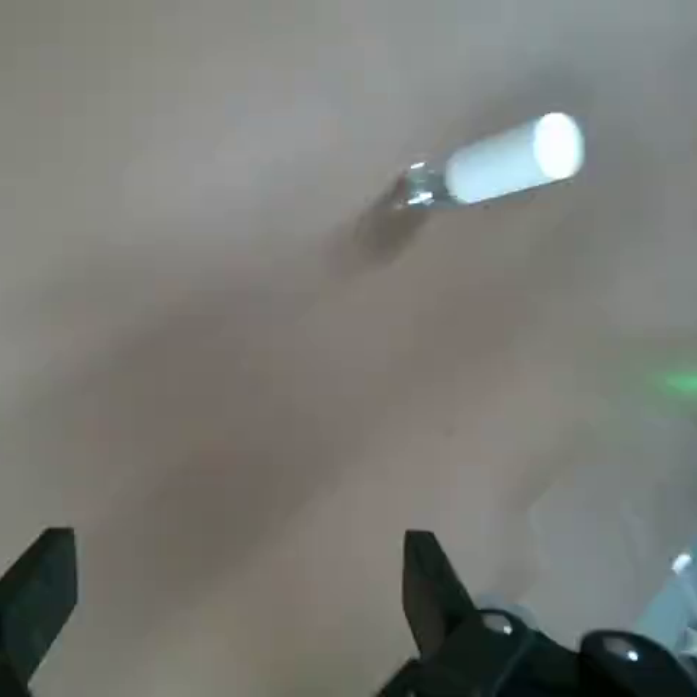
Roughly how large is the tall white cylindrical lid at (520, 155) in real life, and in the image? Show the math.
Physical size ≈ 13.2 cm
Endpoints: (445, 176), (582, 139)
Size in pixels = √((582 − 445)² + (176 − 139)²) = 142 px
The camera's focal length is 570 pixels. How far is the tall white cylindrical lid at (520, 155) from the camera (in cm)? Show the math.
Depth = focal length × physical size / size in pixels = 570 × 13.2 / 142 = 53.0 cm
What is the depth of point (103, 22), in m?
0.49
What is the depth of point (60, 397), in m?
0.48
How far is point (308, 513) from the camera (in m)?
0.61
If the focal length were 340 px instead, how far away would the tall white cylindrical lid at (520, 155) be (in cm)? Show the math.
Depth = focal length × physical size / size in pixels = 340 × 13.2 / 142 = 31.6 cm
